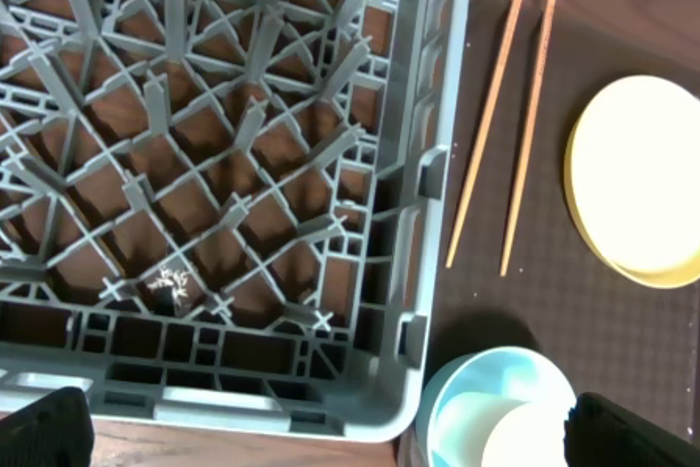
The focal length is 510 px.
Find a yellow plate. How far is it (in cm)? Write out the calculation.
Pixel: (647, 169)
Opposite edges: (650, 77), (650, 286)
Size in the image = 286 − 77 = 209 px
Actual size ≈ 18.3 cm
Distance from the camera = focal length × actual size ÷ size in the image = 510 × 18.3 ÷ 209 = 44.7 cm
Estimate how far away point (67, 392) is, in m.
0.090
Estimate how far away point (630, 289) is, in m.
0.440
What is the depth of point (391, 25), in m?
0.387
